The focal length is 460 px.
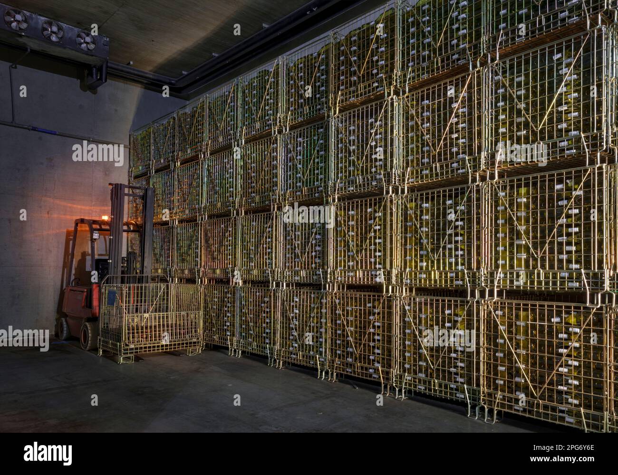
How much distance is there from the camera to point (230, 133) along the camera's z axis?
12156mm

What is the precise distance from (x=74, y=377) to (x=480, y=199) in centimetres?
796

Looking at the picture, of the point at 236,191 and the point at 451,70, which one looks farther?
the point at 236,191

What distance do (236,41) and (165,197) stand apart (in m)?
5.26

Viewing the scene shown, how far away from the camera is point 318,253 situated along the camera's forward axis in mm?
9547

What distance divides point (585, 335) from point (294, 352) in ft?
18.4

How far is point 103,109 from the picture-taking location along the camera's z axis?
1555 cm

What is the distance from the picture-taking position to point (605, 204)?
5586mm

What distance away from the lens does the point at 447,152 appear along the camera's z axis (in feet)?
24.1

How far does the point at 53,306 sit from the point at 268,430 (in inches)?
427

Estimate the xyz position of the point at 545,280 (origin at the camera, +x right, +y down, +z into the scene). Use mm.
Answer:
(3087, 554, 6027)

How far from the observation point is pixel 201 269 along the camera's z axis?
12.7 metres

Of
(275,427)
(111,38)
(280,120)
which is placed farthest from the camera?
(111,38)

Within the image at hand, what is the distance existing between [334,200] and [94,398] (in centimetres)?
538

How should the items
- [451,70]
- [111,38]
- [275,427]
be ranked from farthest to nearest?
[111,38]
[451,70]
[275,427]

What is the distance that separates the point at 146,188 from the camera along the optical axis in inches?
546

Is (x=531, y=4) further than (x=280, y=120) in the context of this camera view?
No

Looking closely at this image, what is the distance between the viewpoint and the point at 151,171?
50.4 ft

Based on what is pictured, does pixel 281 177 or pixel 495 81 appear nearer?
pixel 495 81

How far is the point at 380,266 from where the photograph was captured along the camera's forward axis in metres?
8.16

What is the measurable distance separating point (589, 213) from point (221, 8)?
1021cm

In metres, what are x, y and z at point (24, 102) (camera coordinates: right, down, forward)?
(-8.45, -4.00, 13.72)

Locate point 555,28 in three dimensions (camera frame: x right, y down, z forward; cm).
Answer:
(325, -276, 610)
